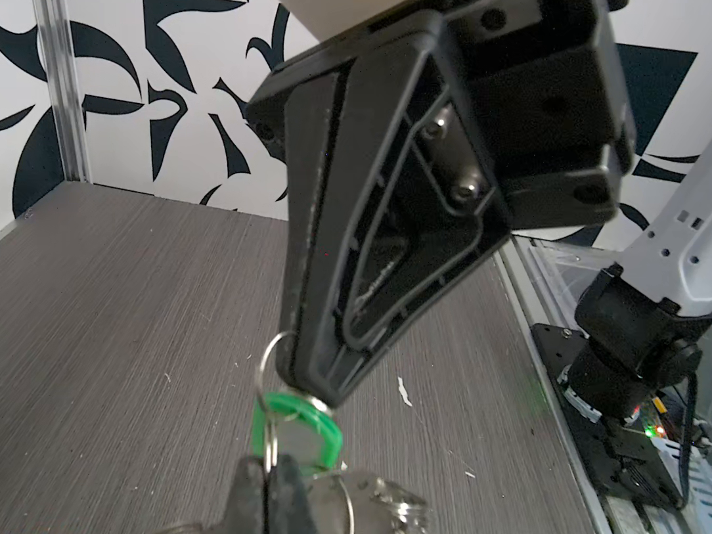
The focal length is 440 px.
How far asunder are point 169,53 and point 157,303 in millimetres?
378

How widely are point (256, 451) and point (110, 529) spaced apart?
314mm

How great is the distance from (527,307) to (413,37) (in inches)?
23.35

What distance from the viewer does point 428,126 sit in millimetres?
115

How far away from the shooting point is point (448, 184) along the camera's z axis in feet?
0.423

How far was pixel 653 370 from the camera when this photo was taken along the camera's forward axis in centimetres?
46.5

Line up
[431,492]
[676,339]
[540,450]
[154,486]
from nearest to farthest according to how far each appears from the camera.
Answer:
[154,486], [431,492], [676,339], [540,450]

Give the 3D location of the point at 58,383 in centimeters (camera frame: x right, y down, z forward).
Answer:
(-29.6, 11.0, 39.4)

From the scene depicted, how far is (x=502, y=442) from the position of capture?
0.478 metres

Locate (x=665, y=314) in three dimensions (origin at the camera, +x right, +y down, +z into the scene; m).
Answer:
(0.252, 0.035, 0.439)

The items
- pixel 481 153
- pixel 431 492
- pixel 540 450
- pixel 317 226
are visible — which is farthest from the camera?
pixel 540 450

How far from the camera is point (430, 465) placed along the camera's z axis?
0.439 metres

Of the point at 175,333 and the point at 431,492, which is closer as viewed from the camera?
the point at 431,492

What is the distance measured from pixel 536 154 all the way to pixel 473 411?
407 millimetres

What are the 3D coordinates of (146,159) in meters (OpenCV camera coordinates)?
(-0.377, -0.182, 0.723)

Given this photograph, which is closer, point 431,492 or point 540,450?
point 431,492

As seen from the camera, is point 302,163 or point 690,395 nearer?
point 302,163

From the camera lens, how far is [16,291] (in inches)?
18.37

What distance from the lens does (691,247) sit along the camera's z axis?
1.365 feet

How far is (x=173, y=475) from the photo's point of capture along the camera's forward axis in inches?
14.34

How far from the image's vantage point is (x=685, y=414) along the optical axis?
494 millimetres

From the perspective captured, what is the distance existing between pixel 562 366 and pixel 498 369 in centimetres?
7.0

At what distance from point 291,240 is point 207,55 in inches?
25.15
